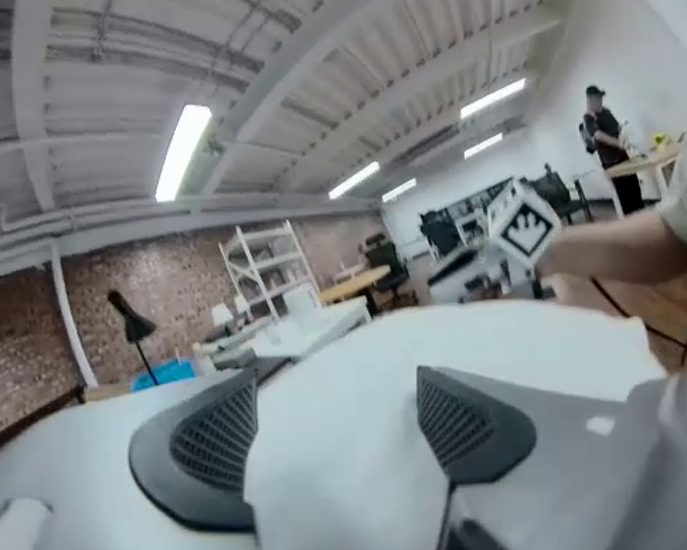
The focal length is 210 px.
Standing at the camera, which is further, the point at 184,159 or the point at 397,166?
the point at 397,166

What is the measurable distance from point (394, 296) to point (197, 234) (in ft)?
10.364

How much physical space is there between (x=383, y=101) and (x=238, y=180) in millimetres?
2478

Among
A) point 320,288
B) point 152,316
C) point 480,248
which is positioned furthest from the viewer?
point 320,288

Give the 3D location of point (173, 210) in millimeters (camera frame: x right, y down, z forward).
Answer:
(-2259, -839, 2322)

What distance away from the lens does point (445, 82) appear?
2461 millimetres

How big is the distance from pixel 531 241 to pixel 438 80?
126.41 inches

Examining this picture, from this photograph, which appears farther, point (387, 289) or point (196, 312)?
point (387, 289)

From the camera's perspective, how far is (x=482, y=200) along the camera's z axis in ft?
15.774

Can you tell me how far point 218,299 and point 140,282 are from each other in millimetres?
1033

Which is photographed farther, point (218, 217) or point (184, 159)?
point (218, 217)

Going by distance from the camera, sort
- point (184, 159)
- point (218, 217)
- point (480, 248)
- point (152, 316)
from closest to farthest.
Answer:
point (480, 248), point (184, 159), point (152, 316), point (218, 217)

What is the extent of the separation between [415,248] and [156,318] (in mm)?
5418

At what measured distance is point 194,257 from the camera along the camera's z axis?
8.546 ft

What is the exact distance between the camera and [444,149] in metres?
4.310

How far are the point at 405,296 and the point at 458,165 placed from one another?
3778 mm

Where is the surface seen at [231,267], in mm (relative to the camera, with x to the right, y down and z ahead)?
(-1642, -105, 2925)

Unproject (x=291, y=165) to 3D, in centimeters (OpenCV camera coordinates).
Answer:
(-89.6, -188.1, 334.7)

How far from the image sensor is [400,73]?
207.3cm

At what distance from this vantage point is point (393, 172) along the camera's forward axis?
187.44 inches

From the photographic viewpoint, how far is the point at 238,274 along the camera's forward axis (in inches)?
117.36

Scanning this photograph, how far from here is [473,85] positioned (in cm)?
267.8

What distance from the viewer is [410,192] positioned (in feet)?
16.932
